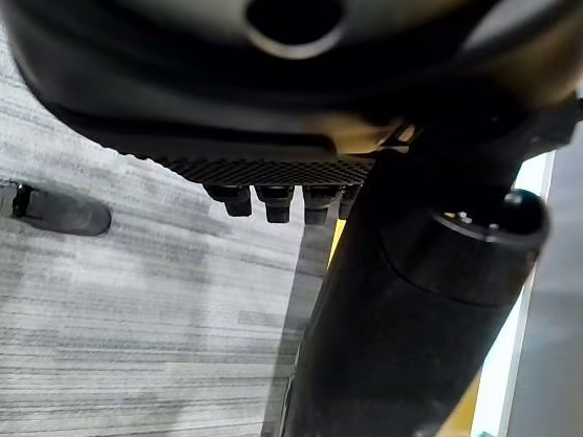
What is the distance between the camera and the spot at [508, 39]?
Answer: About 43 millimeters from the camera.
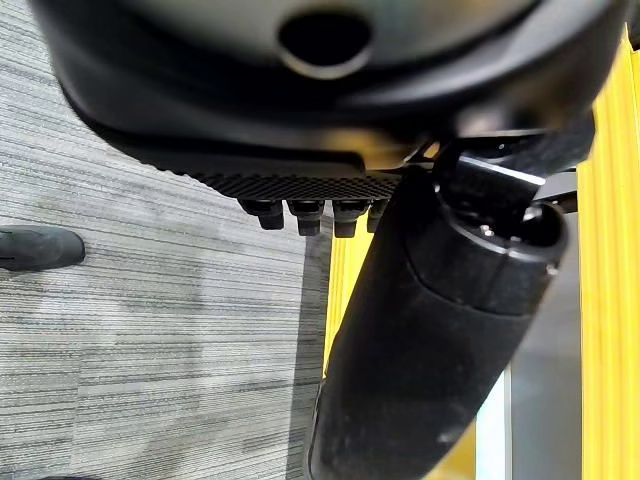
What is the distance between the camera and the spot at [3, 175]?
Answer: About 446 millimeters from the camera.
